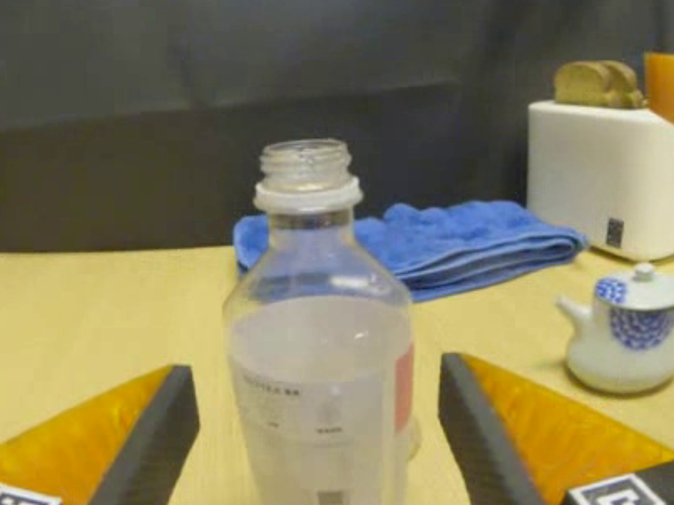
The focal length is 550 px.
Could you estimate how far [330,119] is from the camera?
59.2 centimetres

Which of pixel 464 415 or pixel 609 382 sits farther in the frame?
pixel 609 382

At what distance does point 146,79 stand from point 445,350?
0.451 meters

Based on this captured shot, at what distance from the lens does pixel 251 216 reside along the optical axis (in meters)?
0.579

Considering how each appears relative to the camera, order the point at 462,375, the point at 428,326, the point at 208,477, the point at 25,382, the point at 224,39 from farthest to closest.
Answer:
the point at 224,39 > the point at 428,326 > the point at 25,382 > the point at 208,477 > the point at 462,375

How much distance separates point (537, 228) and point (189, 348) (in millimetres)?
369

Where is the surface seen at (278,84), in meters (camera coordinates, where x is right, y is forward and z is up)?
(-0.066, 0.568, 0.213)

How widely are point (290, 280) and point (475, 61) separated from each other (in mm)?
531

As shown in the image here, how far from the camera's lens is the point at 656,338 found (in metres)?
0.289

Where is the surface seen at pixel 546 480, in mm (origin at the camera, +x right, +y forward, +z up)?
(43, 96, -56)

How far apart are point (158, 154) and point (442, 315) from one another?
0.374 meters

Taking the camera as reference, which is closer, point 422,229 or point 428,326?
point 428,326

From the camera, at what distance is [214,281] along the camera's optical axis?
547 mm

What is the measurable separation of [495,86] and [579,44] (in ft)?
0.478

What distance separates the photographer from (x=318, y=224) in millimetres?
160

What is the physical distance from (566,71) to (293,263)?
52.5cm

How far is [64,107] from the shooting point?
54.5 centimetres

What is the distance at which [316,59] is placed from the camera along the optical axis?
0.561 m

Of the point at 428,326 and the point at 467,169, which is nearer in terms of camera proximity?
the point at 428,326

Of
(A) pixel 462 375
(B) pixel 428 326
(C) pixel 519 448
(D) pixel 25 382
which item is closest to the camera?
(C) pixel 519 448

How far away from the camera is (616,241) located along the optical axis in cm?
52.0

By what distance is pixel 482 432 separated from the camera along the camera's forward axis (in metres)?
0.118

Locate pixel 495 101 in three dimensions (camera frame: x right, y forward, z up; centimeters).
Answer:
(19.7, 60.5, 20.2)
